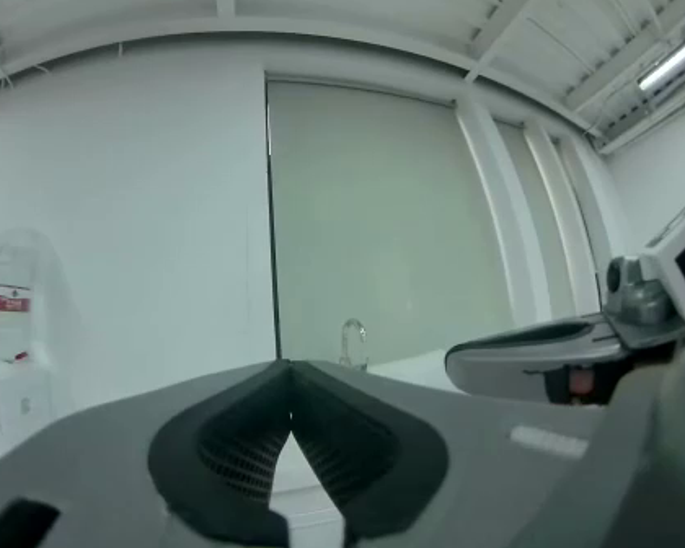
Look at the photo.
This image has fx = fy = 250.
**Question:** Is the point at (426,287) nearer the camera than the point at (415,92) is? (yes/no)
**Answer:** Yes

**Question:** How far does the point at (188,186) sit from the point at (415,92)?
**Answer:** About 1883mm

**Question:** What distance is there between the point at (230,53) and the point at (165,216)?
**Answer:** About 1206mm

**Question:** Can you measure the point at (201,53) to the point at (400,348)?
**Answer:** About 2141mm

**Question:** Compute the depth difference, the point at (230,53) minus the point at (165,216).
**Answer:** About 249mm

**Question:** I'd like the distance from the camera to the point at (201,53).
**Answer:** About 1022mm

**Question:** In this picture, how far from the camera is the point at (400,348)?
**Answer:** About 1289mm

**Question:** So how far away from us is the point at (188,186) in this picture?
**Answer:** About 888mm

